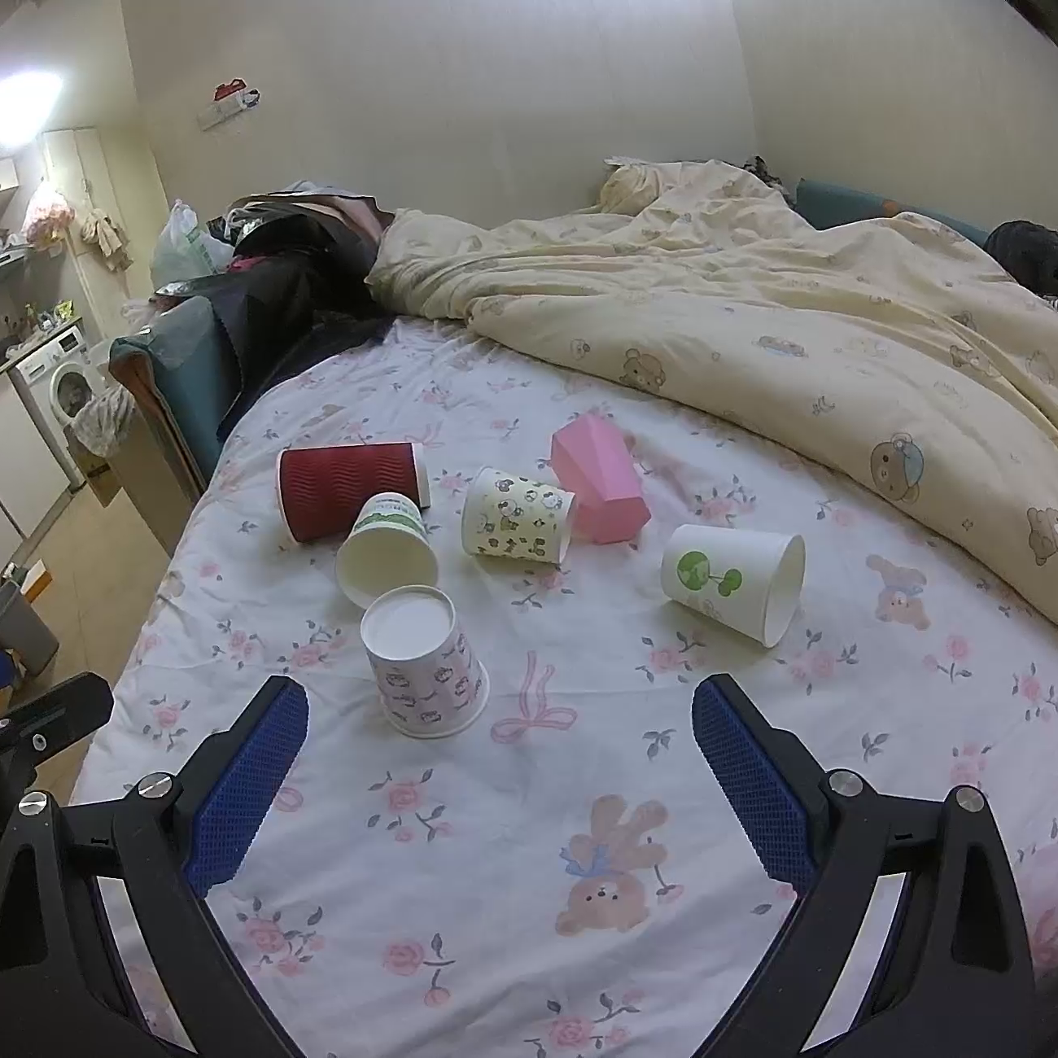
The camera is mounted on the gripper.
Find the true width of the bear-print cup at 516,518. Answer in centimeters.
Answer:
7.6cm or so.
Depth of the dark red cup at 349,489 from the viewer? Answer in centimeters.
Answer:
That's 40.4cm.
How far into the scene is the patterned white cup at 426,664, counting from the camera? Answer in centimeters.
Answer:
Roughly 24.9cm from the viewpoint.
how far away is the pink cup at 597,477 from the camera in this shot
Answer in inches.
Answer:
It's roughly 14.5in from the lens.
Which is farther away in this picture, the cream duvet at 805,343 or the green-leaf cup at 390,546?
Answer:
It's the cream duvet.
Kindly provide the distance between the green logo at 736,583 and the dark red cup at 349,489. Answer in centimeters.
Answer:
The distance is about 30.3cm.
